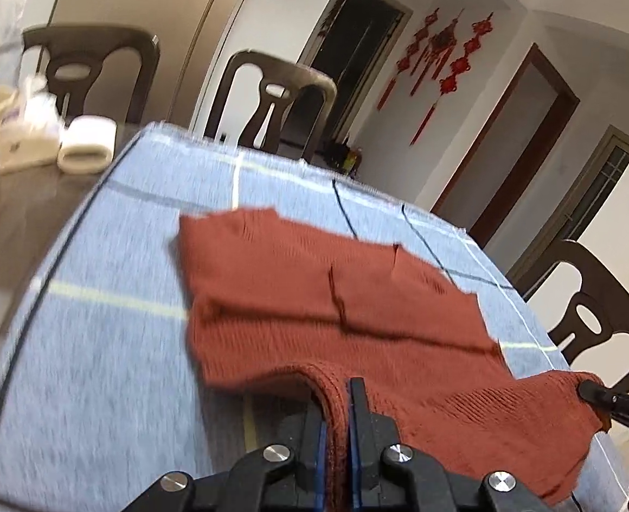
Estimate the real-world distance between the rust-red knitted sweater located at (340, 301) and the surface at (454, 168). Give it in inches.
=> 96.8 inches
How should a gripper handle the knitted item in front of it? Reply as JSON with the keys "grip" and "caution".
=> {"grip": "pinch a folded edge gently between the jaws", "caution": "move slowly so the knit doesn't snag or stretch"}
Not the pixel distance, the real one: how far is the point located at (88, 146) from the blue checked cloth located at (123, 317), in inches?
=> 10.9 inches
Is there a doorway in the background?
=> Yes, there is a doorway in the background.
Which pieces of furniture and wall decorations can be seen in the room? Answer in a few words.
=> Table, dark chairs, red hanging ornaments
Tell me the distance from the viewpoint to the blue checked cloth located at (123, 317). Give it in inches.
=> 8.0 inches
